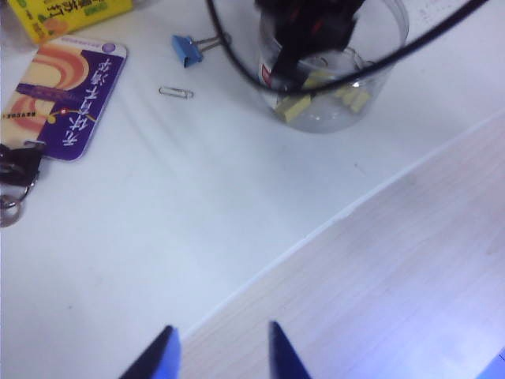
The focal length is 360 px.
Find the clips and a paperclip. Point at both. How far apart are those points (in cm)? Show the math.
Clips: pixel (297, 106), depth ≈ 26.6 cm
Paperclip: pixel (175, 92), depth ≈ 28.7 cm
Offset across the image ≈ 9.6 cm
Depth offset = 28.7 - 26.6 = 2.1 cm
Distance = √(offset across the image² + depth offset²) = √(9.6² + 2.1²) = 9.8 cm
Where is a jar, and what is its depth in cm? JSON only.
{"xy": [336, 114], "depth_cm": 28.7}
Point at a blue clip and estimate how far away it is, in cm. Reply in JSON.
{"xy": [186, 48], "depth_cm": 29.5}
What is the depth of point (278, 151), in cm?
27.1
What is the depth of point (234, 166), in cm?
26.5
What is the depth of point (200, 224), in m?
0.247
